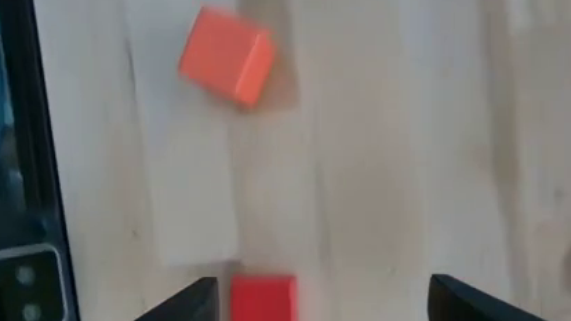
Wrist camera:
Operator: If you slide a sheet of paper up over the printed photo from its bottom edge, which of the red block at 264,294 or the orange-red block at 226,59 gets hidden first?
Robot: the red block
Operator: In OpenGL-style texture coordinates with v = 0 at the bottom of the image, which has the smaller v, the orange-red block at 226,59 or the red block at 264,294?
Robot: the red block
